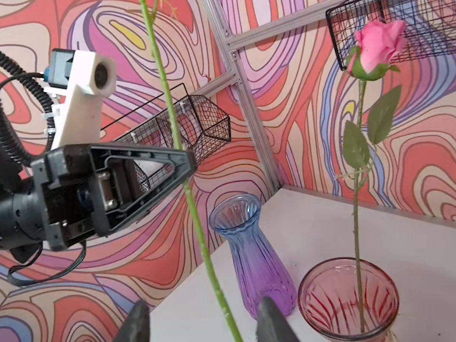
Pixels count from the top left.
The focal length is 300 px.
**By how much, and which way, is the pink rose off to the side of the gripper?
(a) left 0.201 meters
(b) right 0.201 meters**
b

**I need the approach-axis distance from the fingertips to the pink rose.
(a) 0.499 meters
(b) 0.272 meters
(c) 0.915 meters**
b

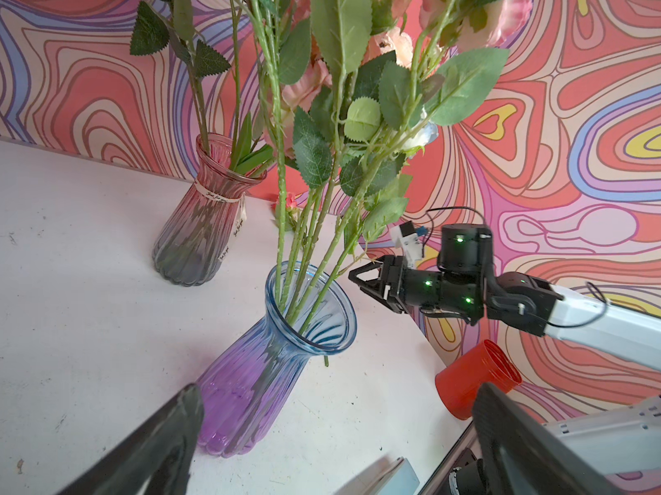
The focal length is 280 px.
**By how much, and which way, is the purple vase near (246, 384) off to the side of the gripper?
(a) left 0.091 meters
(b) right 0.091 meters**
a

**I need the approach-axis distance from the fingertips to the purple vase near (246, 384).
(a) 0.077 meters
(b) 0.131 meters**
b

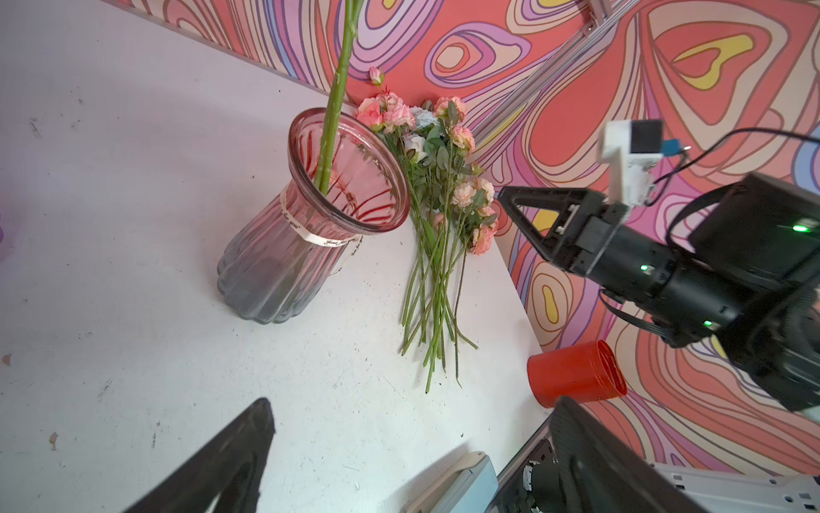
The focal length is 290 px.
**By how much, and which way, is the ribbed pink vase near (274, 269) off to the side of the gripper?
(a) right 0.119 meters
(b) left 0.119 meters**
b

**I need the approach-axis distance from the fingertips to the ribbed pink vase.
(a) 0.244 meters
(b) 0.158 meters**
b

